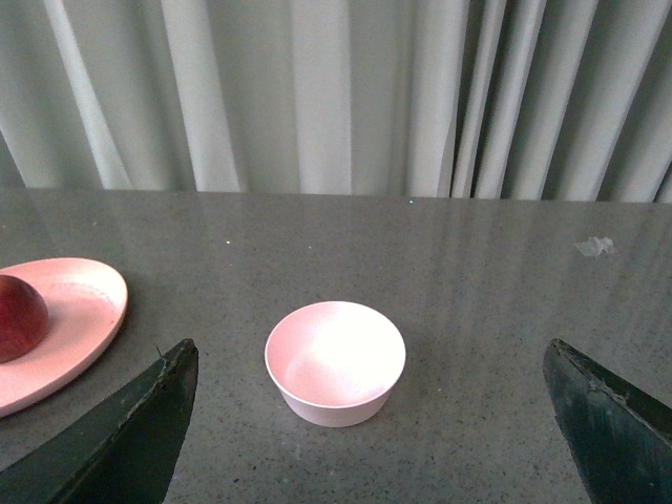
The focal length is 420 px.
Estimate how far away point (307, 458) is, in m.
0.32
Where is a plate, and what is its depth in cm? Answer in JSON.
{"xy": [74, 316], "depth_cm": 45.2}
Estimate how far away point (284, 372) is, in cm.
38.0
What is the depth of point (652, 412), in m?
0.07
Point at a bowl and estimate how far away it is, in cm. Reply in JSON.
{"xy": [334, 362], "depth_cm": 40.2}
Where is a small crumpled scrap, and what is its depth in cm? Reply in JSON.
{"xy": [595, 247], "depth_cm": 58.4}
